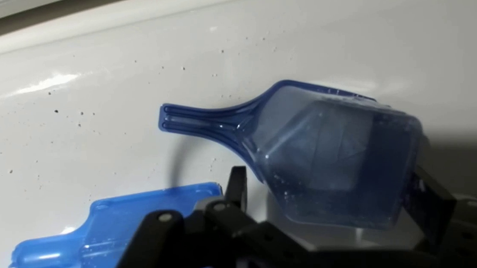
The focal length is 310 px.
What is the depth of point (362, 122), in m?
0.125
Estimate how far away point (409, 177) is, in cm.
13.6
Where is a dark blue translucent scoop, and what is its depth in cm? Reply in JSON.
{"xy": [334, 143], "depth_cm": 12.5}
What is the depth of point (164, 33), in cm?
17.4
